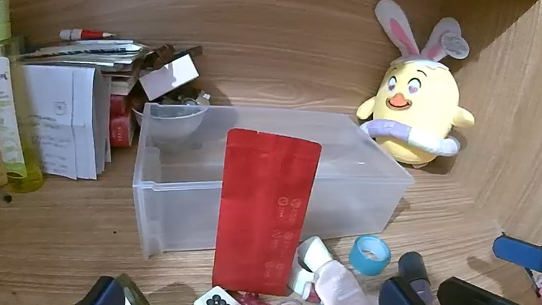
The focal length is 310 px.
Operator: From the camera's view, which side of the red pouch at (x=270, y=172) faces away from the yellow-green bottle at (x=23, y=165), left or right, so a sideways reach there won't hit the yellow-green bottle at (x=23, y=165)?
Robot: Right
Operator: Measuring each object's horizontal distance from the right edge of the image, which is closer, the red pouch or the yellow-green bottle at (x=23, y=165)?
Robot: The red pouch
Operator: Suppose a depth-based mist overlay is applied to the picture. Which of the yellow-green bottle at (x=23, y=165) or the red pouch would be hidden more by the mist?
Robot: The yellow-green bottle
